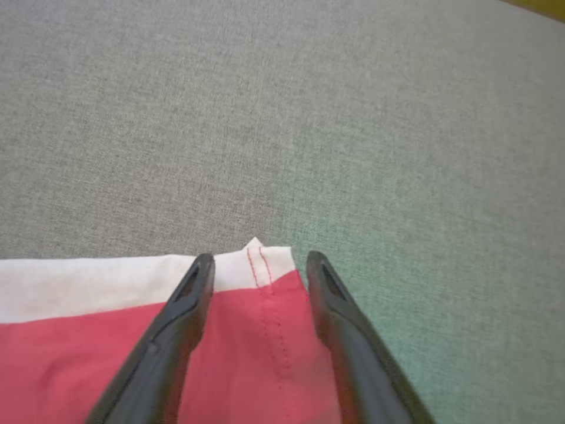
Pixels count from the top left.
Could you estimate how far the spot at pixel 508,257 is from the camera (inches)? 5.9 in
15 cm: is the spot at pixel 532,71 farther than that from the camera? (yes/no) yes
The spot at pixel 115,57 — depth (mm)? 175 mm
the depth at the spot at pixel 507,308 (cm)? 14.2 cm
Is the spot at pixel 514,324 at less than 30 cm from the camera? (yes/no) yes
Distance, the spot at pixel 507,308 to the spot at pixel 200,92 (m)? 0.194 m
